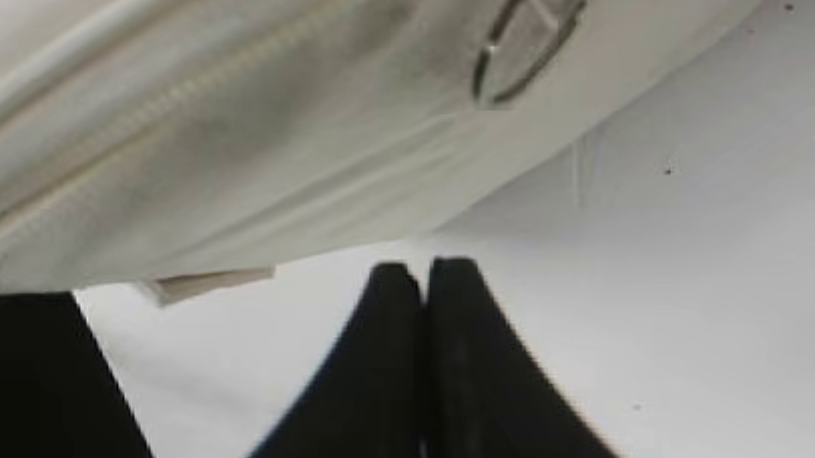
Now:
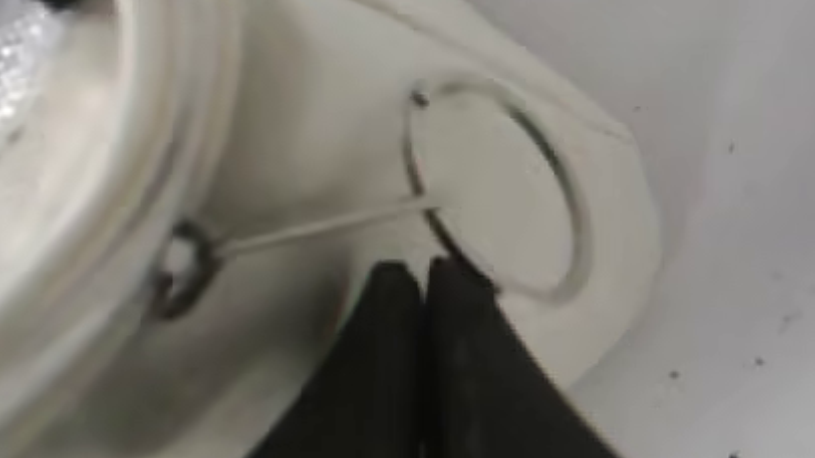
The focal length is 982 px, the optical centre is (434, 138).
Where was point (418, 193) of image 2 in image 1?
moved
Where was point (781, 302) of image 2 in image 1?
out of view
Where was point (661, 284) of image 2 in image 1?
out of view
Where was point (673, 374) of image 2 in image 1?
[788, 7]
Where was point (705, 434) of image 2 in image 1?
[814, 64]
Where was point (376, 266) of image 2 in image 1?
moved
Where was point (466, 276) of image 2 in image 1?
on the gripper
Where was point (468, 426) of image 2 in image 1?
on the gripper
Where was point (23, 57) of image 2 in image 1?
out of view
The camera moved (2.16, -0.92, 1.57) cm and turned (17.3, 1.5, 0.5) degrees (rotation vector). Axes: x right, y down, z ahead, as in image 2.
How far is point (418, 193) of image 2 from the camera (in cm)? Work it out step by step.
Same point in image 1: it moved, so can't triangulate
Depth by eye ≈ 11.8 cm
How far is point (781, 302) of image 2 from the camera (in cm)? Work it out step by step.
Same point in image 1: out of view, so can't triangulate
Depth by eye ≈ 17.6 cm
